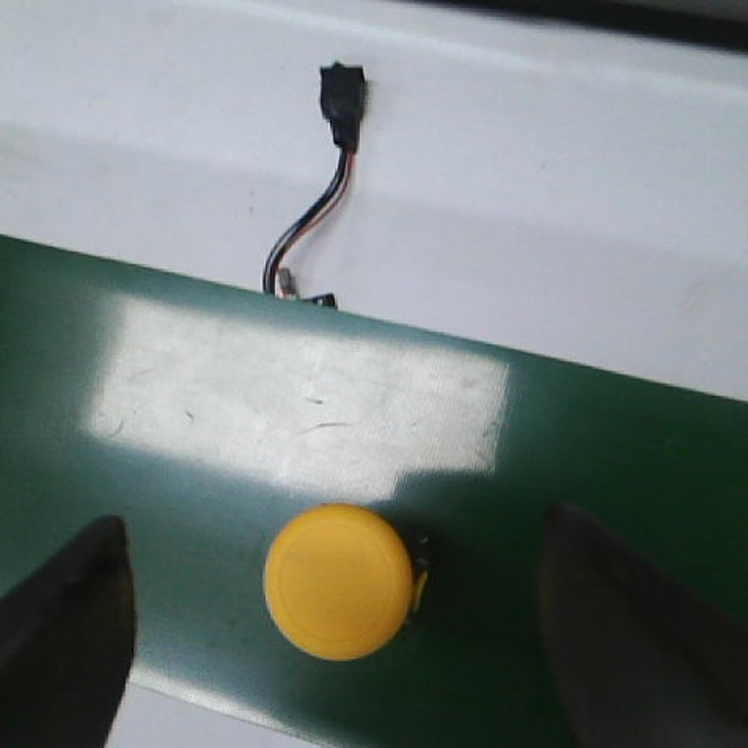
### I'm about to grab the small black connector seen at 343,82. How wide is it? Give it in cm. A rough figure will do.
About 2 centimetres.

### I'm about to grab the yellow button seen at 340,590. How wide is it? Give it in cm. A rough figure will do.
About 3 centimetres.

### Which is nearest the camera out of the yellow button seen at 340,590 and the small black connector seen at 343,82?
The yellow button.

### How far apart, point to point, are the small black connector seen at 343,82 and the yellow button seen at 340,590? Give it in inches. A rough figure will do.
About 10 inches.

